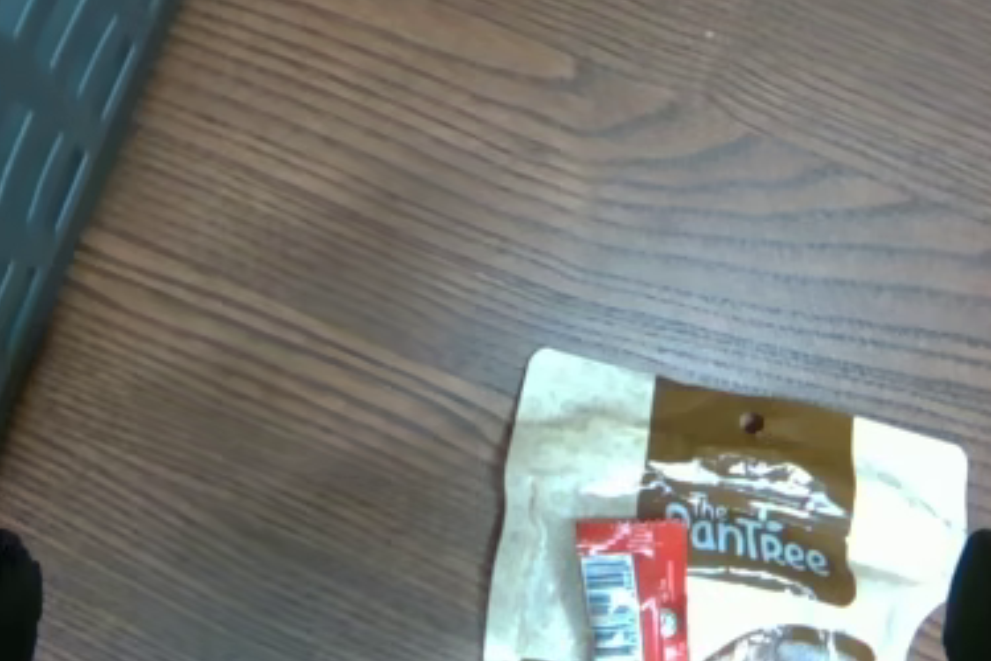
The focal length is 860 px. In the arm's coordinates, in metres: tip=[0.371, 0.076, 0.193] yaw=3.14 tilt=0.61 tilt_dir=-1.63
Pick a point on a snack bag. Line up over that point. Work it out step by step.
Snack bag: pixel (812, 495)
Spot straight below the gripper: (453, 463)
Offset right in the picture ≈ 0.116 m
Offset up in the picture ≈ -0.009 m
Picture right, in the arm's axes = (cos(yaw), sin(yaw)) = (cos(3.14), sin(3.14)) = (-1.000, 0.002)
Picture up, in the arm's axes = (-sin(yaw), cos(yaw)) = (-0.002, -1.000)
Move = offset right · picture right + offset up · picture up = 0.116 · (-1.000, 0.002) + (-0.009) · (-0.002, -1.000) = (-0.116, 0.009) m
New position = tip + move = (0.371, 0.076) + (-0.116, 0.009) = (0.255, 0.085) m
Length of the move = √((-0.116)² + 0.009²) = 0.116 m
Lined up before the move (within 0.02 m)? 0.116 ≥ 0.02, so no
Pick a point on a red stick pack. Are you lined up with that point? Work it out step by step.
Red stick pack: pixel (630, 551)
Spot straight below the gripper: (453, 463)
Offset right in the picture ≈ 0.054 m
Offset up in the picture ≈ -0.024 m
Picture right, in the arm's axes = (cos(yaw), sin(yaw)) = (cos(3.14), sin(3.14)) = (-1.000, 0.002)
Picture up, in the arm's axes = (-sin(yaw), cos(yaw)) = (-0.002, -1.000)
Move = offset right · picture right + offset up · picture up = 0.054 · (-1.000, 0.002) + (-0.024) · (-0.002, -1.000) = (-0.054, 0.024) m
New position = tip + move = (0.371, 0.076) + (-0.054, 0.024) = (0.317, 0.100) m
Length of the move = √((-0.054)² + 0.024²) = 0.059 m
Lined up (within 0.02 m)? 0.059 ≥ 0.02, so no
